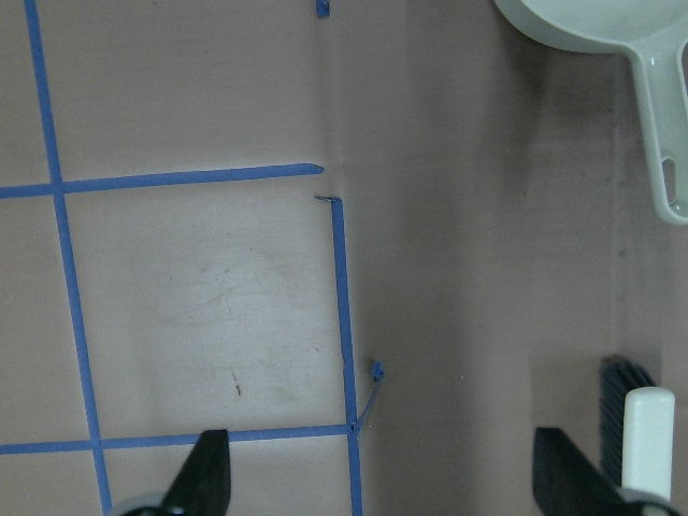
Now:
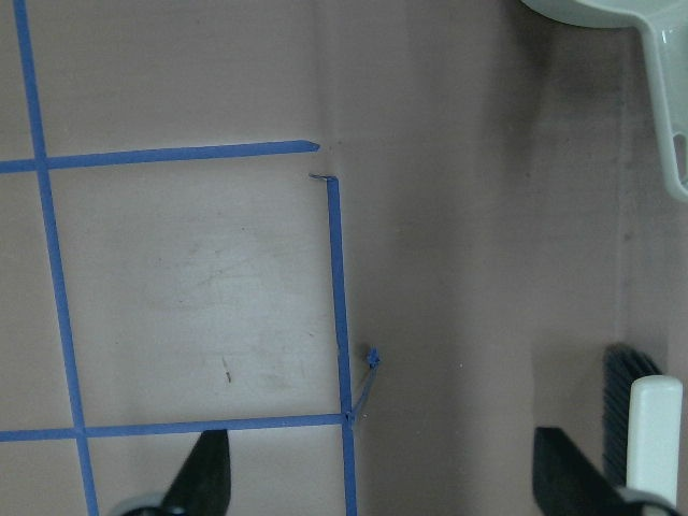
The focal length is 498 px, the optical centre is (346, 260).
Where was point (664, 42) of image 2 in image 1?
[653, 69]
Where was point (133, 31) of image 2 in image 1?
[145, 61]
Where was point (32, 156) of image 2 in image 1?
[48, 181]
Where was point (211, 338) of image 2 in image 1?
[221, 353]
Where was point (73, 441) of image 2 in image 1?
[89, 452]
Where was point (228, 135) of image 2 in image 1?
[236, 159]
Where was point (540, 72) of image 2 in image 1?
[535, 96]
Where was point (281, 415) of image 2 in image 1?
[289, 426]
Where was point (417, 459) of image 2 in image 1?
[420, 468]
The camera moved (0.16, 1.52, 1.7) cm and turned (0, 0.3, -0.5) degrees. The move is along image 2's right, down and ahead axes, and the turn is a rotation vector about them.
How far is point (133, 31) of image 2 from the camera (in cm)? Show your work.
Match in image 1: (145, 61)
Lens distortion: small
Without the rotation = (145, 61) rotated by (0, -0.3, 0.5) degrees = (144, 59)
Shift in y = 59 − 31 = 28 px
Pixels from centre = 59 − 260 = -201 px
Depth = (focal length × move down − pixels from centre × move ahead) ÷ shift = (498 × 1.52 − (-201) × 1.7) ÷ 28 = (756.96 − (-341.7)) ÷ 28 = 1098.66 ÷ 28 = 39.2 cm
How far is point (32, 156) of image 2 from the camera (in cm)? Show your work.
Match in image 1: (48, 181)
Lens distortion: small
Without the rotation = (48, 181) rotated by (0, -0.3, 0.5) degrees = (45, 178)
Shift in y = 178 − 156 = 22 px
Pixels from centre = 178 − 260 = -82 px
Depth = (focal length × move down − pixels from centre × move ahead) ÷ shift = (498 × 1.52 − (-82) × 1.7) ÷ 22 = (756.96 − (-139.4)) ÷ 22 = 896.36 ÷ 22 = 40.7 cm
